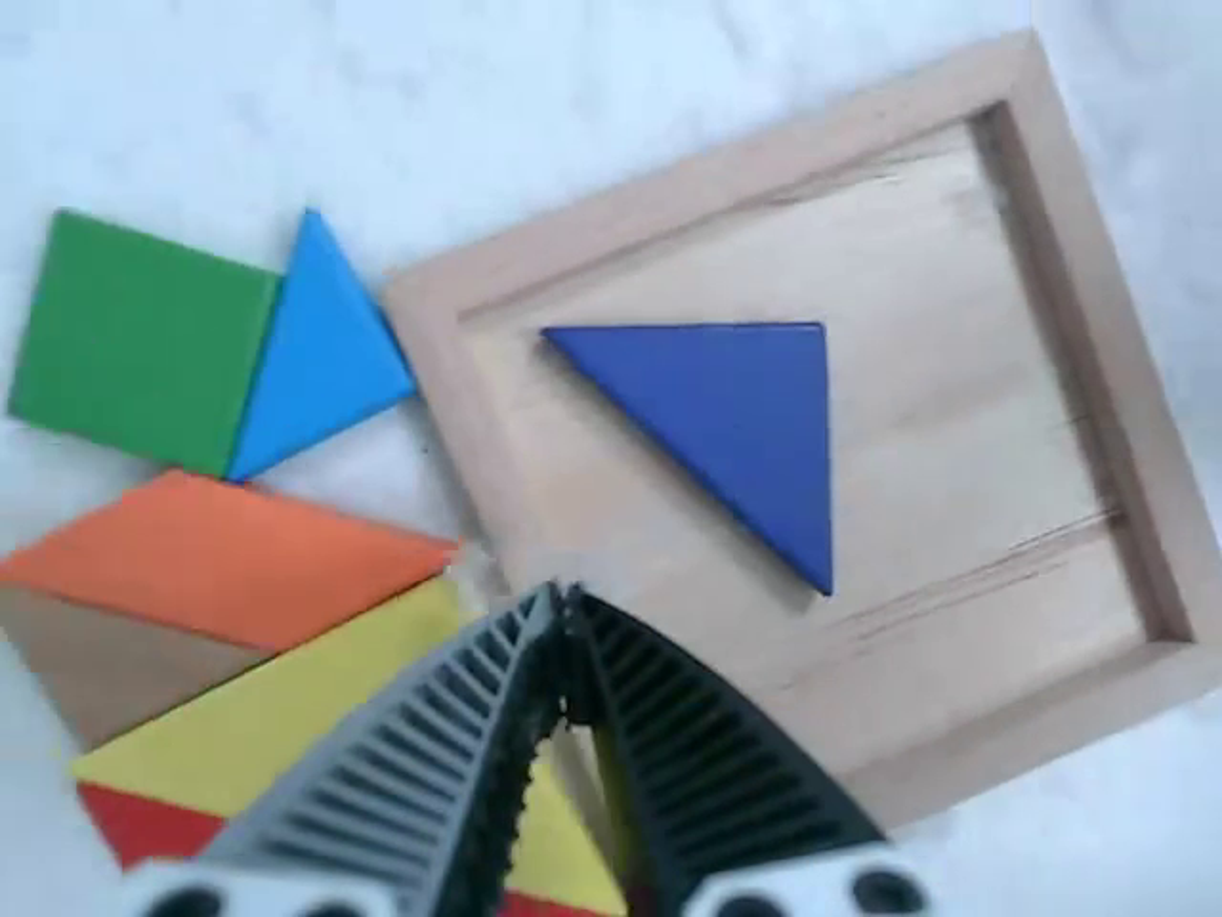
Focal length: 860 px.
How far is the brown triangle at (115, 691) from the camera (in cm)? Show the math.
Real size ≈ 2.3 cm
Endpoints: (101, 745), (135, 619)
Apparent size = √((135 - 101)² + (745 - 619)²) = 131 px
Distance = focal length × real size / apparent size = 860 × 2.3 / 131 = 15.1 cm
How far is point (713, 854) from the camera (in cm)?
8.2
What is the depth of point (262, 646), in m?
0.144
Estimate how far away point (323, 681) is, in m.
0.146
